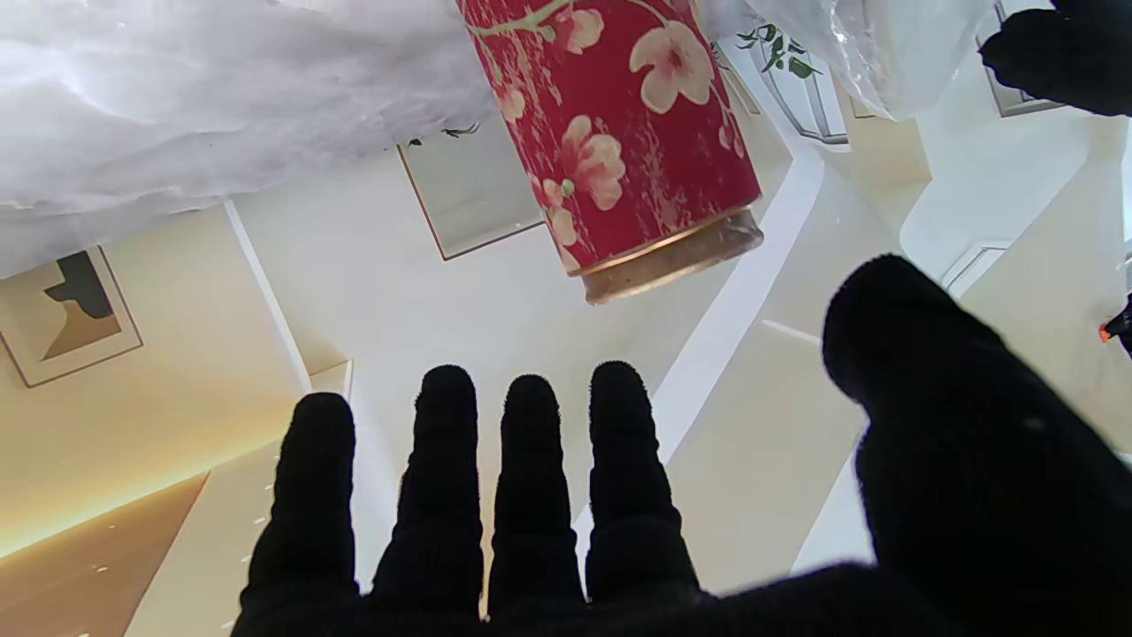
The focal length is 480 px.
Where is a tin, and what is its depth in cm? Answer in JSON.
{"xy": [619, 134], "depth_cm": 19.8}
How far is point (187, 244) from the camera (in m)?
0.45
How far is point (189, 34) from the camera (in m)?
0.21
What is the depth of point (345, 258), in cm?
47.6
